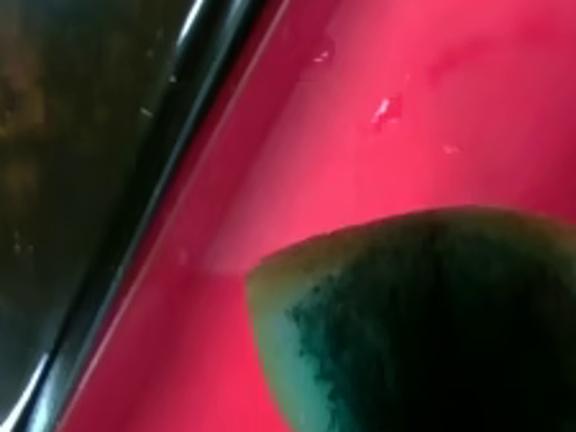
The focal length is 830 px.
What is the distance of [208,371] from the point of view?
0.20m

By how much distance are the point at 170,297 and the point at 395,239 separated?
0.13 m

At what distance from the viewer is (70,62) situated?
188 millimetres

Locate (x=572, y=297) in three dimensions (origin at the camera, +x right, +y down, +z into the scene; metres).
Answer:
(0.025, 0.007, 0.071)

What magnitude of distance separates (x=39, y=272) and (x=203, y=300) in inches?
1.40

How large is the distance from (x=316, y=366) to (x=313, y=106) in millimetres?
123

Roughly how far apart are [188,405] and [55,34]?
8.9 cm

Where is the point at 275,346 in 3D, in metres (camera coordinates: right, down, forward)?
(-0.001, 0.012, 0.078)

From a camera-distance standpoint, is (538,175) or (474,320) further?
(538,175)

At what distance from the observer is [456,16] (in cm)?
18.5

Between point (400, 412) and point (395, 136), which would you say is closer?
point (400, 412)

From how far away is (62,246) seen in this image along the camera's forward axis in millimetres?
197

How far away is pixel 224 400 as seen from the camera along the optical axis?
0.21m

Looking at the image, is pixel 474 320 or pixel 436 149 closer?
pixel 474 320

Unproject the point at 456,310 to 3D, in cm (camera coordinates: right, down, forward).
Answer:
(1.5, 0.8, 7.2)

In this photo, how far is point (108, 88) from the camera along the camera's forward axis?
189 millimetres

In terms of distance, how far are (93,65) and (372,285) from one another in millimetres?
130

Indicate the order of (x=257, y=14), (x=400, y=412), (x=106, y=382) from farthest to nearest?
(x=106, y=382) → (x=257, y=14) → (x=400, y=412)

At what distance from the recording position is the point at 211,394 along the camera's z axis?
0.21 m

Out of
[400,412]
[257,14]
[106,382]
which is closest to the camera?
[400,412]

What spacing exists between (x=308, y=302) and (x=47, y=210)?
131 mm

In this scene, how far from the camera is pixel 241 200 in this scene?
0.20 meters

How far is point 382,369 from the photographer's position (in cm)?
7.1
